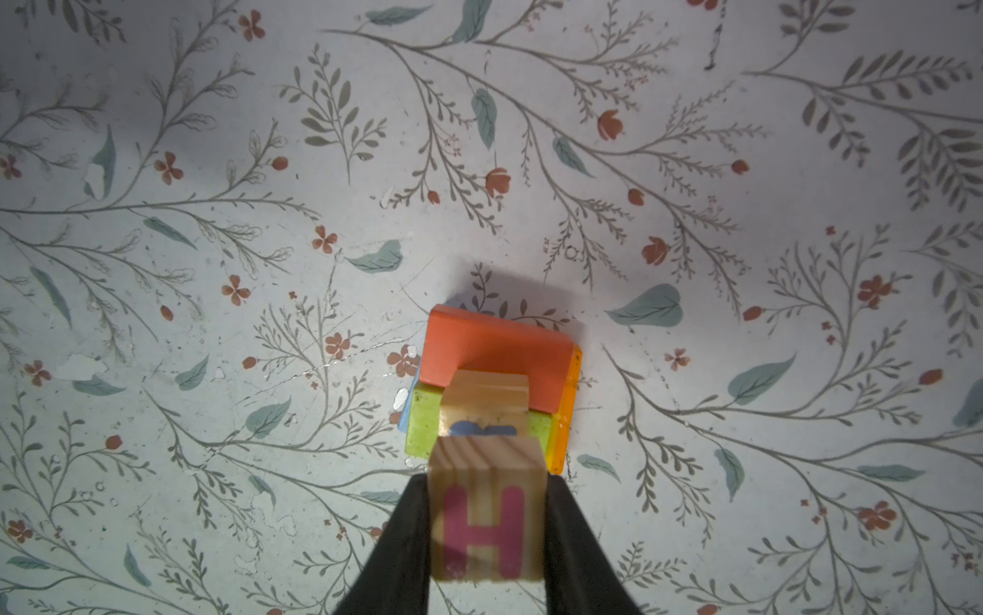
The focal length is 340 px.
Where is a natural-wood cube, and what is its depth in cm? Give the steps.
Location: (486, 481)
Edges: (430, 507), (545, 507)
Size in pixels = 545 - 430 = 115 px
Real size: about 2.7 cm
Depth = focal length * real size / size in pixels = 340 * 2.7 / 115 = 8.0 cm
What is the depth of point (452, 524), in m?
0.082
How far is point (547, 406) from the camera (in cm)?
14.1
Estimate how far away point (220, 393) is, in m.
0.186
